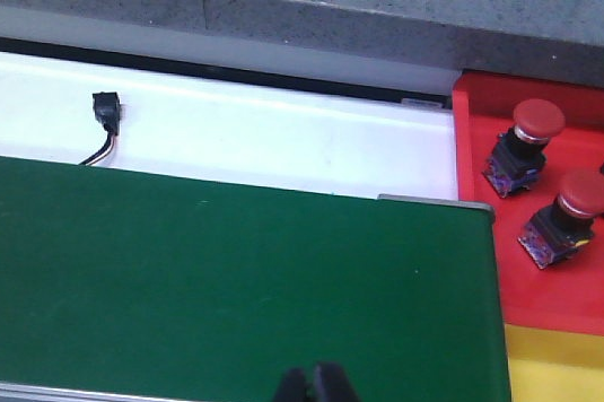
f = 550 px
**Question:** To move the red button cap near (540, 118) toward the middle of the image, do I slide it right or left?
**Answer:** left

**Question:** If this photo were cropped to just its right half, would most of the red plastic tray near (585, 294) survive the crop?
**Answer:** yes

